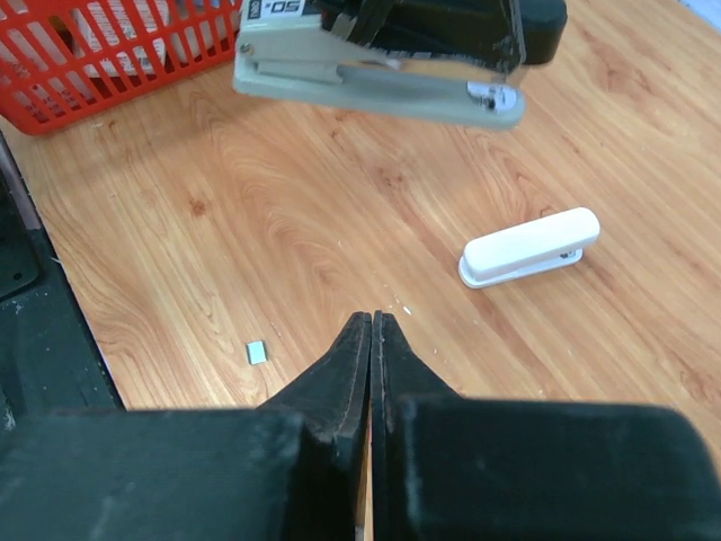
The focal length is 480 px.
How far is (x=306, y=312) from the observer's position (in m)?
0.378

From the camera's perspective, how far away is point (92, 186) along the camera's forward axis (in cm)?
42.4

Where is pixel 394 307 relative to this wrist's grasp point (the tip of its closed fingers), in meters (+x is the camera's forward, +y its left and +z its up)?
(0.232, -0.030, -0.012)

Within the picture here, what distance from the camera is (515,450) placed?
0.032 meters

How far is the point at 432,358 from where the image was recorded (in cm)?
36.4

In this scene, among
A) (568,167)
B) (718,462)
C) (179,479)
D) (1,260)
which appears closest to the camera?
(179,479)

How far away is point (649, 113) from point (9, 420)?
23.96 inches

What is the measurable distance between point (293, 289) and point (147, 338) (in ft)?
0.379

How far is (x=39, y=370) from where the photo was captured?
1.152ft

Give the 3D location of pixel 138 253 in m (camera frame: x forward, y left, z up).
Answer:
(0.397, 0.181, 0.014)

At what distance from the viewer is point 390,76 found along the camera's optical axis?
240 millimetres

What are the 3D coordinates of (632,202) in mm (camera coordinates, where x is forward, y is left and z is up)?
(429, -246, 62)

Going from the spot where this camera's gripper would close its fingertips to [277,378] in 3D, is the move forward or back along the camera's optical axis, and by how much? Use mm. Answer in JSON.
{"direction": "forward", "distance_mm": 206}

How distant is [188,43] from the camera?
43.9 cm

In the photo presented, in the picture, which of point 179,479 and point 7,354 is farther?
point 7,354

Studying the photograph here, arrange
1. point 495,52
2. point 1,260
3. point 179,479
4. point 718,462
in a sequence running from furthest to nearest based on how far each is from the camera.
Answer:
point 1,260
point 718,462
point 495,52
point 179,479

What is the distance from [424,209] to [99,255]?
272mm

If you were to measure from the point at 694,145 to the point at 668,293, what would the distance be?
17.1 centimetres

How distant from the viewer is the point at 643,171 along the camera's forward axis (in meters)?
0.444

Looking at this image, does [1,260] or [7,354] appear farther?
[1,260]

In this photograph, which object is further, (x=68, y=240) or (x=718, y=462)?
(x=68, y=240)

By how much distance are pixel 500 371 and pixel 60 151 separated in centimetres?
42.7

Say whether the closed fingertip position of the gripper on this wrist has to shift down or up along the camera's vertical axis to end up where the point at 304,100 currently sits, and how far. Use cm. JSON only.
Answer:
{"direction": "up", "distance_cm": 10.1}

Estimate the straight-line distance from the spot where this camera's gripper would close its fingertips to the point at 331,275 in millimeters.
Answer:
244

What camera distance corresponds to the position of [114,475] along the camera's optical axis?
3.2cm

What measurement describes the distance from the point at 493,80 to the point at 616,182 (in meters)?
0.254

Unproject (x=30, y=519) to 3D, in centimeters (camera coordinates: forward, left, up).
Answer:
(3.0, 2.0, -1.5)
